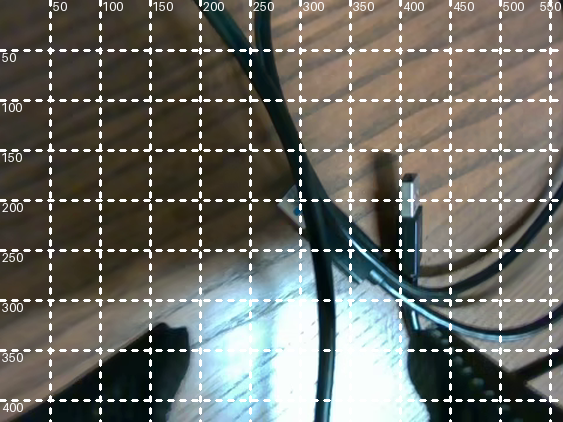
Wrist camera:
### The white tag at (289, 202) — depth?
Estimated at 12.7 centimetres.

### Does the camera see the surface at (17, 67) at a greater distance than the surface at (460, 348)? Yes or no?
yes

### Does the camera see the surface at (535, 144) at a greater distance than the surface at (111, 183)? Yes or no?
yes

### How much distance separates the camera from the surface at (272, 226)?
Looks like 12.7 centimetres.

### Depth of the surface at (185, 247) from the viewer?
12.0 centimetres or so.

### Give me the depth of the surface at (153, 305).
Roughly 12.0 centimetres from the viewpoint.

